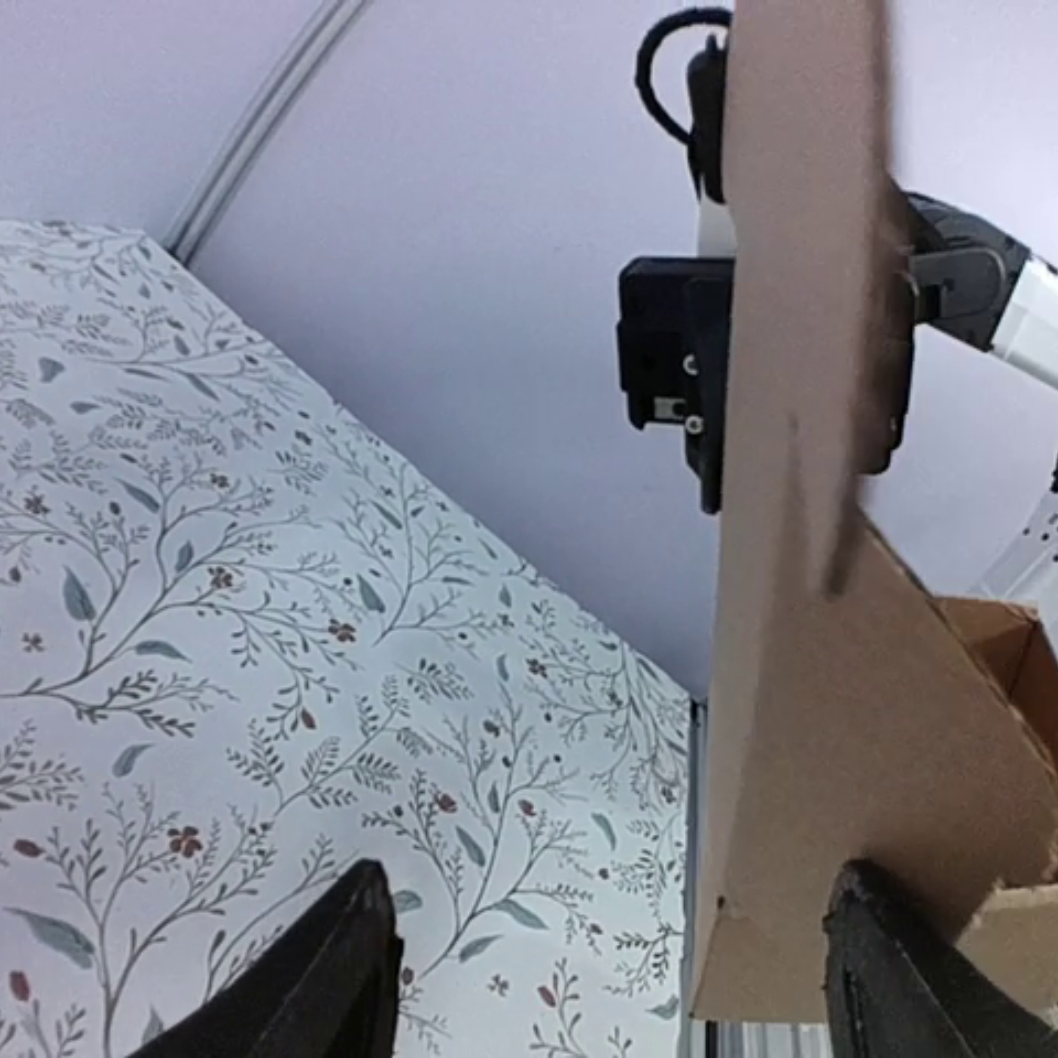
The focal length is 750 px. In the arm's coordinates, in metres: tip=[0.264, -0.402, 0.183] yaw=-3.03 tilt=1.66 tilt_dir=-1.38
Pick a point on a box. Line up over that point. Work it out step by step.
Box: at (893, 726)
Going straight down, the gripper lands at: (613, 905)
Error right in the picture ≈ 0.006 m
Error up in the picture ≈ -0.003 m
Picture right, in the arm's axes = (cos(yaw), sin(yaw)) = (cos(-3.03), sin(-3.03)) = (-0.994, -0.111)
Picture up, in the arm's axes = (-sin(yaw), cos(yaw)) = (0.111, -0.994)
Move = error right · picture right + error up · picture up = 0.006 · (-0.994, -0.111) + (-0.003) · (0.111, -0.994) = (-0.006, 0.002) m
Target = tip + move = (0.264, -0.402) + (-0.006, 0.002) = (0.258, -0.400) m
Length of the move = √((-0.006)² + 0.002²) = 0.006 m
Already lined up (within 0.02 m)? 0.006 < 0.02, so yes
